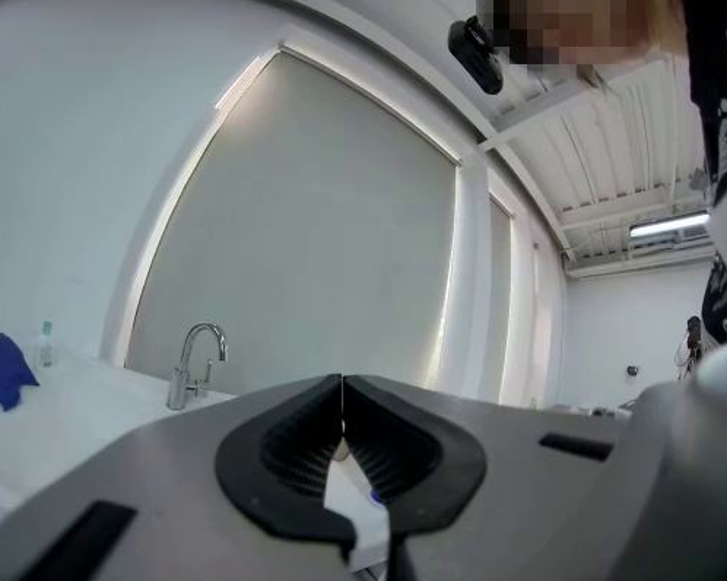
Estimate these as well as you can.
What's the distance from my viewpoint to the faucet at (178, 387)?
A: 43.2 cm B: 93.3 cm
A
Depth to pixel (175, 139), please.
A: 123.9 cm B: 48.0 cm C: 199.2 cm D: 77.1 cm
B
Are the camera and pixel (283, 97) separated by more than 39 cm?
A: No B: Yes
B
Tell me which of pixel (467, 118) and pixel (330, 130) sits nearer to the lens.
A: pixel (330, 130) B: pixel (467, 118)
A
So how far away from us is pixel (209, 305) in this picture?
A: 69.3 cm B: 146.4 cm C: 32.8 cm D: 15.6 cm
A
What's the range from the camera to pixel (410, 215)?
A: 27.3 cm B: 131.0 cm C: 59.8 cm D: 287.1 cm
B
